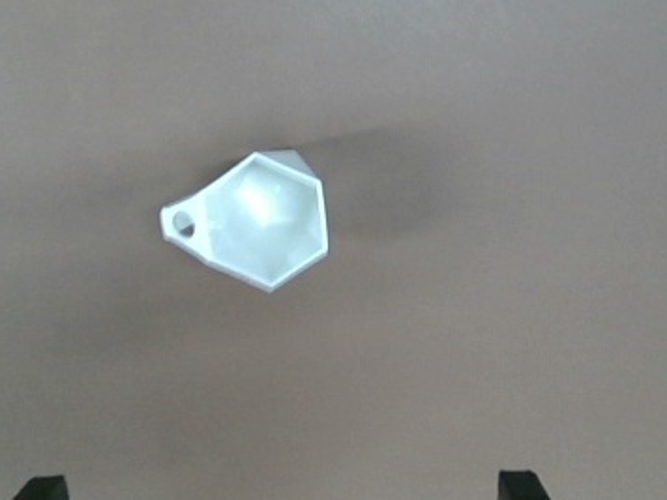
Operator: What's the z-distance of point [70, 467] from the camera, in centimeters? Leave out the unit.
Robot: 61.5
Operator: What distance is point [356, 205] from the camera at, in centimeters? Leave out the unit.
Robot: 54.7
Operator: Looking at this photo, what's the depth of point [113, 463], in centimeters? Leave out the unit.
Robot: 61.3
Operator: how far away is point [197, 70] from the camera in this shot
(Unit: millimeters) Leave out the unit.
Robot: 521
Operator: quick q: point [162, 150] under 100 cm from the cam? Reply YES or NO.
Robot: YES.
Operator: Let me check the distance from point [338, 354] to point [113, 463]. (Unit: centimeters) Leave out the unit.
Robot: 21.4
